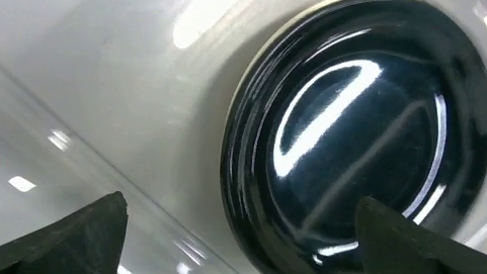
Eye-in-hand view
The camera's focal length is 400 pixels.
Query: Along the line the hand is pointing, how far ahead of the fingertips does the black plate seen at (363, 100) lie? In millimetres, please.
Result: 69 mm
Query: how far left or right do the fingers have to go to be in line with the black plate seen at (363, 100)
In millimetres, please.
Result: right 60 mm
